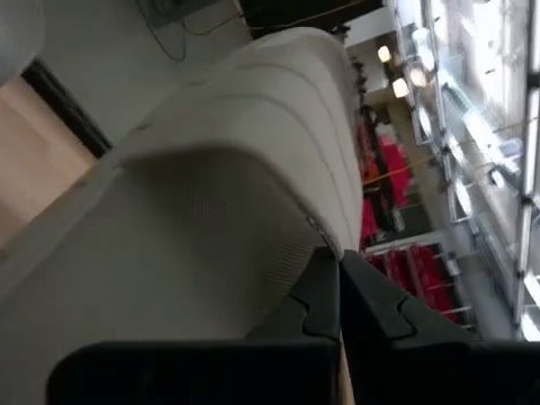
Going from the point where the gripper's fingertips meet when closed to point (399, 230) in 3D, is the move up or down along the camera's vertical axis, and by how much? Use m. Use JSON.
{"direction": "down", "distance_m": 0.219}

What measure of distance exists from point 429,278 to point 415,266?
235 millimetres

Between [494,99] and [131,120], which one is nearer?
[131,120]

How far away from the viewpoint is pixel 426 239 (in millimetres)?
4989

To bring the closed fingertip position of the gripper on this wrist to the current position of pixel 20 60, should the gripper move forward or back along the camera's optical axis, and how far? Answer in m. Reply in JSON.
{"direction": "forward", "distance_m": 0.075}

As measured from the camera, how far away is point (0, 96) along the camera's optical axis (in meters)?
0.379

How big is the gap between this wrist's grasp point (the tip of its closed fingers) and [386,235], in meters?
3.157

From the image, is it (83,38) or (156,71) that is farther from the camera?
(156,71)

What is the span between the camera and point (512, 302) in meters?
4.234

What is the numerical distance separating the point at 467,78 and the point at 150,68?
13.822 ft

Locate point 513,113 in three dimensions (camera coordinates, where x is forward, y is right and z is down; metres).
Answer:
(4.000, 2.852, -1.048)

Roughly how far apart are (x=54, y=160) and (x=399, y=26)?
221.30 inches

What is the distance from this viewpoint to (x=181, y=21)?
302.7cm

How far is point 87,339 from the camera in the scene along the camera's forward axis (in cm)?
10.6

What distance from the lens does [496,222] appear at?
4464 millimetres

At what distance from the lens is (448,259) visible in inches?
186.04

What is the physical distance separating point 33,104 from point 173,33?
2760 mm

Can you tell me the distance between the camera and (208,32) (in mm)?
3506

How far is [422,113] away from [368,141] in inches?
95.10

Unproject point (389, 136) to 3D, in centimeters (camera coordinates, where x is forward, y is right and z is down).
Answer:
(313.1, 106.2, -58.0)

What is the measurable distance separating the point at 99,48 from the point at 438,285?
14.511ft

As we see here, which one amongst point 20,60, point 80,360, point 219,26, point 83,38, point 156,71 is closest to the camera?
point 80,360

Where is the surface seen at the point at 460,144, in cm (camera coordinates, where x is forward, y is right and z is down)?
(484.0, 266.0, -80.7)

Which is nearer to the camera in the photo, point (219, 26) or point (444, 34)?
point (219, 26)

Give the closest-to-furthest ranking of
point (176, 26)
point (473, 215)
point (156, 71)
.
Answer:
point (156, 71) → point (176, 26) → point (473, 215)

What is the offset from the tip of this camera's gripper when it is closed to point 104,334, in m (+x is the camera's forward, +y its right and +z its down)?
(0.001, -0.068, 0.018)

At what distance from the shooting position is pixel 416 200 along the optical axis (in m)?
5.059
